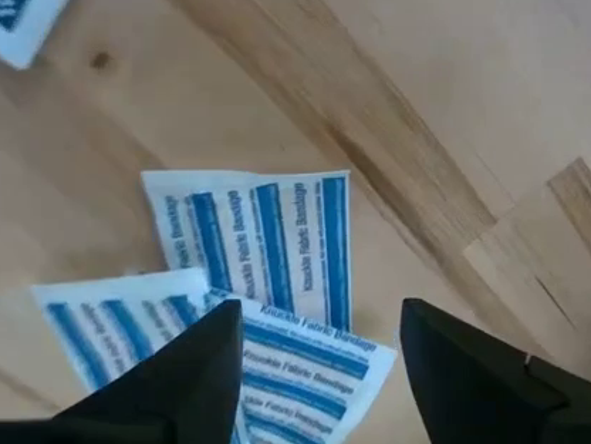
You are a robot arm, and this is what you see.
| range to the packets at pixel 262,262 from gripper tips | 1.5 inches |
